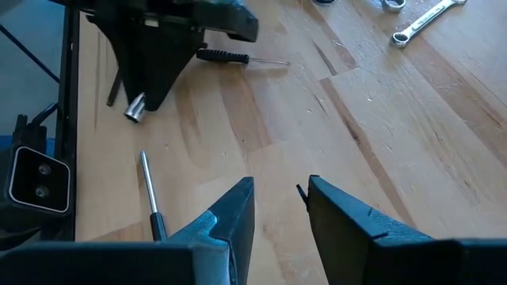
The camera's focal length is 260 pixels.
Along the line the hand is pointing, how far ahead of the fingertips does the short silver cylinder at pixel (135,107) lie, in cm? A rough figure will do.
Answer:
Roughly 14 centimeters ahead of the tips.
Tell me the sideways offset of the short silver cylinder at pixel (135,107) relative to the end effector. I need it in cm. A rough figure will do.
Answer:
Estimate: 13 centimeters to the left.
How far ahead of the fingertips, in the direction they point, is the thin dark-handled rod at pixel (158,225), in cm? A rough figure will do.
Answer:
Around 6 centimeters forward.
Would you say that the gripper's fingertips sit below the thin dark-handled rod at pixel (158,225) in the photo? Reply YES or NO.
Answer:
NO.
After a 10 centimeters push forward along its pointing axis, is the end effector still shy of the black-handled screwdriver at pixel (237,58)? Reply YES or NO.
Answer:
YES
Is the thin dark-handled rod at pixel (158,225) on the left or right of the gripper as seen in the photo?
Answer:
Left!
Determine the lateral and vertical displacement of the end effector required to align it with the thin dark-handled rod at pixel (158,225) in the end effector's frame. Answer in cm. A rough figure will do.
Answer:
The sideways and vertical offset from the gripper's axis to the thin dark-handled rod at pixel (158,225) is 8 centimeters to the left and 6 centimeters down.
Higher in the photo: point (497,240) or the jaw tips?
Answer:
In the photo, the jaw tips appear higher than point (497,240).
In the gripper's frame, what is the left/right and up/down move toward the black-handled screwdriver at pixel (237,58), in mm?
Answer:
Go 32 millimeters to the left and 46 millimeters up.
